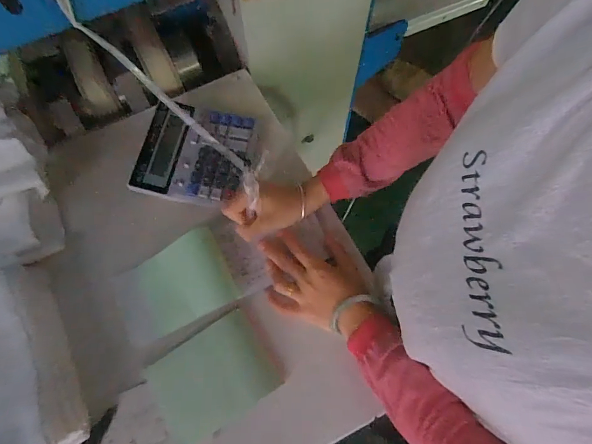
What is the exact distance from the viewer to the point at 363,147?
439 millimetres

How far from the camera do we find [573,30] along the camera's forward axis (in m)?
0.22

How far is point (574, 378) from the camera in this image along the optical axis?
0.17 m

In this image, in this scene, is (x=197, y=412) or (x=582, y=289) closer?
(x=582, y=289)

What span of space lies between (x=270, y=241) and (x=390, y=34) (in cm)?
77.7

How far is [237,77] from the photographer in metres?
0.58

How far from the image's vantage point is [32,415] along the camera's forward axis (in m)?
0.35

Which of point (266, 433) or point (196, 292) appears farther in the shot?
point (196, 292)

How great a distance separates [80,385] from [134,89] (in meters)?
0.45

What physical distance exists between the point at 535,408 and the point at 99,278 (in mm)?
464

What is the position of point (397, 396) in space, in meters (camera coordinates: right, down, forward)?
(0.099, 0.174, 0.352)

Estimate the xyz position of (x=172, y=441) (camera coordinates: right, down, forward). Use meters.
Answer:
(-0.145, 0.255, 0.391)

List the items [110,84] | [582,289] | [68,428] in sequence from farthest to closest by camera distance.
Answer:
[110,84]
[68,428]
[582,289]

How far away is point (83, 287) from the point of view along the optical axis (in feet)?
1.42

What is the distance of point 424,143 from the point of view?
43.5cm

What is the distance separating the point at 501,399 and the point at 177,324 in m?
0.36

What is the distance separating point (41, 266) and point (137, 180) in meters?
0.17

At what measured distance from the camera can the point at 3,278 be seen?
1.317 ft

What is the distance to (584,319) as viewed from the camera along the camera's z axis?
0.18m

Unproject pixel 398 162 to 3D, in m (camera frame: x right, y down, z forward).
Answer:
(0.128, -0.076, 0.449)

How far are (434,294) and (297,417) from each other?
0.24 meters

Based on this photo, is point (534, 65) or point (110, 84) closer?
point (534, 65)

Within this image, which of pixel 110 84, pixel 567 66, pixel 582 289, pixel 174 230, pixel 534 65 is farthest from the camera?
pixel 110 84
